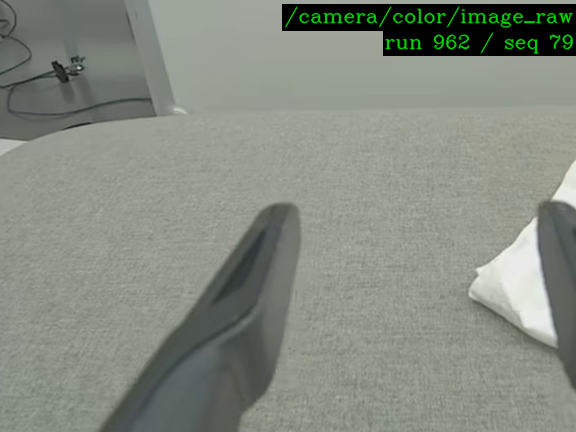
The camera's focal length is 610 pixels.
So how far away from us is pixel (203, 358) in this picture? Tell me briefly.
Pixel (203, 358) sits about 3.1 in away.
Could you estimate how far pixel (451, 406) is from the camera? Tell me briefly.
9.0 in, roughly.
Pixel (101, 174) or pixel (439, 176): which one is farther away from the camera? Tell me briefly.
That's pixel (101, 174).
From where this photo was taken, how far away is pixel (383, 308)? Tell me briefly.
The camera is 10.8 in from pixel (383, 308).
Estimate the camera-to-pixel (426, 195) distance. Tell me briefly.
Maybe 13.4 in.
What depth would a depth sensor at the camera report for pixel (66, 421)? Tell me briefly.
That's 10.3 in.
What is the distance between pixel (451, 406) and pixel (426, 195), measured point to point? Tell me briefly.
Straight line: 5.6 in.
